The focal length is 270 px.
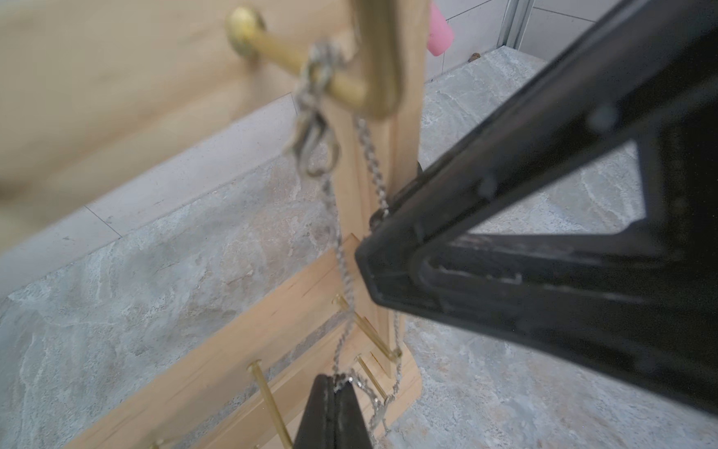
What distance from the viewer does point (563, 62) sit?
0.056 metres

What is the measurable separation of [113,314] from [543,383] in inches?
17.65

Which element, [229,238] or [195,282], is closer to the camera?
[195,282]

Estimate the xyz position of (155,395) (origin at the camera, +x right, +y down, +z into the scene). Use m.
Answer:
(-0.068, 0.053, 0.085)

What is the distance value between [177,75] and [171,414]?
0.100m

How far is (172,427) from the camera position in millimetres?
89

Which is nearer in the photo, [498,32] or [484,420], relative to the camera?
[484,420]

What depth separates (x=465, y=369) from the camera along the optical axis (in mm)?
245

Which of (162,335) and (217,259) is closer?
(162,335)

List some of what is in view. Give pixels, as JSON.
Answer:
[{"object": "gold hook", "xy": [290, 62]}, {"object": "necklace", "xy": [316, 140]}]

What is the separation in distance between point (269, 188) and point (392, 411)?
0.995 feet

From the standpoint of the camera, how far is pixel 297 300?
0.102 meters

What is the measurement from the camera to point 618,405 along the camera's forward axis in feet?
0.737

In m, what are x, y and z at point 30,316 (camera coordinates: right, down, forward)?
(-0.416, 0.109, 0.308)

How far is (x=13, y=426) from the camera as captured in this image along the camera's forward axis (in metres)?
0.240

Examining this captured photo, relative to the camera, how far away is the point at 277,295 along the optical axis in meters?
0.101

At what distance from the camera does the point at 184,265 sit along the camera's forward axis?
0.332m

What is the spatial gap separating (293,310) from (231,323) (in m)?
0.022
